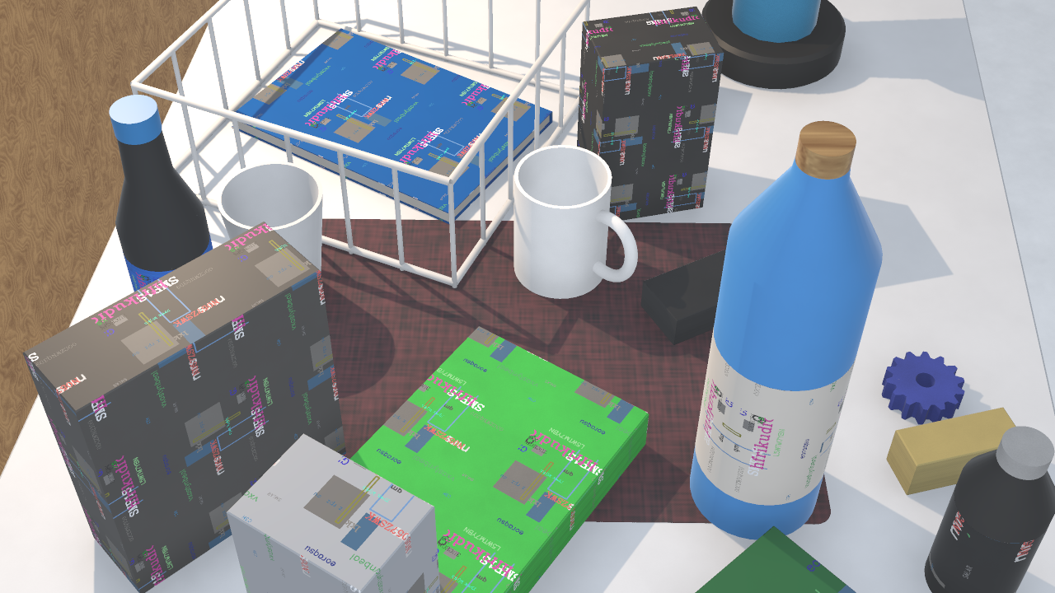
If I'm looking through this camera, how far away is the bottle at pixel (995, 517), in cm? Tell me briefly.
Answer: Roughly 80.5 cm.
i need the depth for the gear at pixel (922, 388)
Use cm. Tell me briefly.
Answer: Around 98.7 cm.
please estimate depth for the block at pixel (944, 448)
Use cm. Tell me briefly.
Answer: Its depth is about 92.6 cm.
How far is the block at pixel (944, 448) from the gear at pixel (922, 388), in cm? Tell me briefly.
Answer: Somewhere around 7.1 cm.
